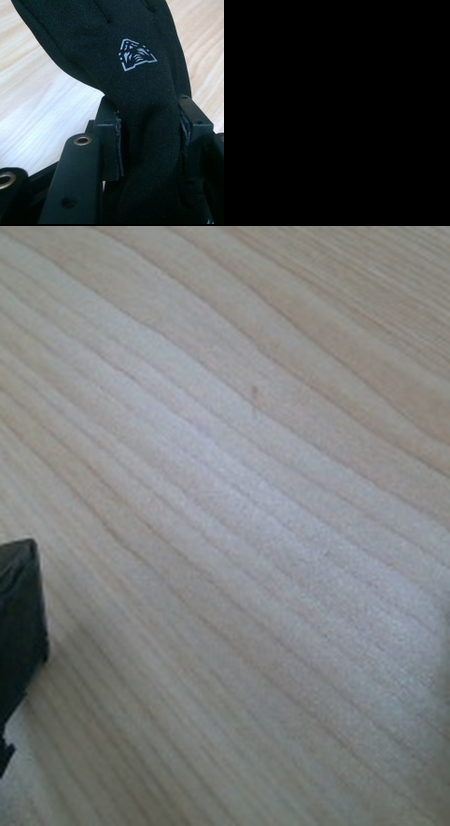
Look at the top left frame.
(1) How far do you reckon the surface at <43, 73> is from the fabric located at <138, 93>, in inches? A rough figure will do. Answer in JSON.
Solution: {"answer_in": 8}
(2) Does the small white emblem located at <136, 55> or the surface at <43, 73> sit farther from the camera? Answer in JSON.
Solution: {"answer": "surface at <43, 73>"}
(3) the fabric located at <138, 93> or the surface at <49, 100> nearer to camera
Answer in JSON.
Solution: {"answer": "fabric located at <138, 93>"}
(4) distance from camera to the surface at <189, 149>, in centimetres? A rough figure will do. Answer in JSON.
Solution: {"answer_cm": 8}
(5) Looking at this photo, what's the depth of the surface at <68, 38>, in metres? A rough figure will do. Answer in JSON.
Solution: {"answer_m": 0.10}
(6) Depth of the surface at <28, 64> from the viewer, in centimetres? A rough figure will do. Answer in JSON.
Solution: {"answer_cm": 27}
